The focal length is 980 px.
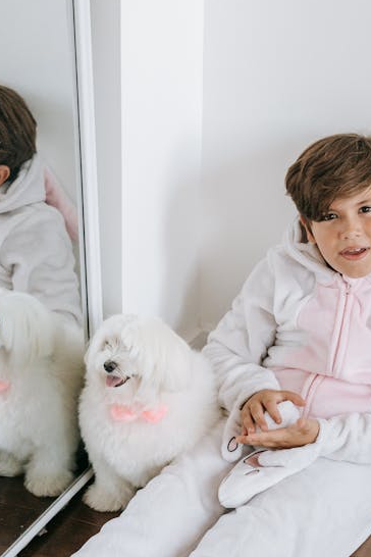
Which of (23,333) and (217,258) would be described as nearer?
(23,333)

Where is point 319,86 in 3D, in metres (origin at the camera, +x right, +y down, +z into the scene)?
(0.27, -0.38, 1.93)

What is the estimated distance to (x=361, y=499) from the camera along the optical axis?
1682mm

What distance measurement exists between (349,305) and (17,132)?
2.23 feet

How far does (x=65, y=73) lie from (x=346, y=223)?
55cm

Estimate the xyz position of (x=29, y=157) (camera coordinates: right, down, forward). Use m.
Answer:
(-0.24, -0.19, 1.55)

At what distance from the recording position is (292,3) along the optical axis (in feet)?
6.26

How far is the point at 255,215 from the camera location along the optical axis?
2090 millimetres

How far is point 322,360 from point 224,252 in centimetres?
43

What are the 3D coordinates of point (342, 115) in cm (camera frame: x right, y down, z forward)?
(31, -32, 193)

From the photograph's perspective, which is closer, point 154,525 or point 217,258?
point 154,525

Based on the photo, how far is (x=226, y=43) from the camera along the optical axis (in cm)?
200

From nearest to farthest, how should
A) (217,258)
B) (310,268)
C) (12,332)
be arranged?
(12,332)
(310,268)
(217,258)

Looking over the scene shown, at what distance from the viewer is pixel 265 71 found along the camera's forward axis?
1980 mm

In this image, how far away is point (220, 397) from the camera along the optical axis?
181 centimetres

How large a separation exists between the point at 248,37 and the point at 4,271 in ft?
2.53

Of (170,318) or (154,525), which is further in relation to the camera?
(170,318)

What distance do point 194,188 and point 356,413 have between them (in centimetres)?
63

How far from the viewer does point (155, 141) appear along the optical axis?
188 cm

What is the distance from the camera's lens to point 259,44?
197 centimetres

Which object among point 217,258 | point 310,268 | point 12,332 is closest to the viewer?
point 12,332

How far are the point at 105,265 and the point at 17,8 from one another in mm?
538

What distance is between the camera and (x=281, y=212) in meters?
2.06
